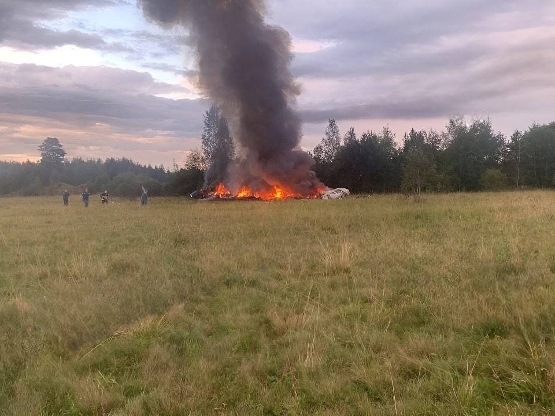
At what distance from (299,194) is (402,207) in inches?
796

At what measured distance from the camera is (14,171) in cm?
7881

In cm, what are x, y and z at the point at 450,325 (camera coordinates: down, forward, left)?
(156, 467, -230)

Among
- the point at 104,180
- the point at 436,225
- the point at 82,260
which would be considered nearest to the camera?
the point at 82,260

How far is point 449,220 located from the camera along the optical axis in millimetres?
13529

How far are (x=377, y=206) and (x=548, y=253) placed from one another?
11847mm

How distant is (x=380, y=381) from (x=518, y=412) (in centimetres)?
117

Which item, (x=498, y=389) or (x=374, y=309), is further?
(x=374, y=309)

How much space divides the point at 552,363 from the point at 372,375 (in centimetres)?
177

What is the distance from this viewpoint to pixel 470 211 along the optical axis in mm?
15142

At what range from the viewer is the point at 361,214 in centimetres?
1651

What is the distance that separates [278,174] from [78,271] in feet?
104

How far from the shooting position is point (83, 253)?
10714mm

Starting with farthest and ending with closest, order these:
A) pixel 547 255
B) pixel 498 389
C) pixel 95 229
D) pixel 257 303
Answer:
pixel 95 229
pixel 547 255
pixel 257 303
pixel 498 389

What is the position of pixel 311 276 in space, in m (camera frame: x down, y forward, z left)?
(1.46, 7.60, -0.74)

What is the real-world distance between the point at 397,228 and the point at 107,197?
30.0 meters

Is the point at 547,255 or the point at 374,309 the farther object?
the point at 547,255

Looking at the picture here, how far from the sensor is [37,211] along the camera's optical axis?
2602 centimetres

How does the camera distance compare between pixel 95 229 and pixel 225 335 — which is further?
pixel 95 229

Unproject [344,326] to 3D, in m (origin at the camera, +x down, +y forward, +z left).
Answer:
(1.66, 4.97, -0.95)

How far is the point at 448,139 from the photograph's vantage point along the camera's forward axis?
60.2m

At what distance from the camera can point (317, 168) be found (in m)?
51.5

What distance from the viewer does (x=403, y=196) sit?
25011 millimetres
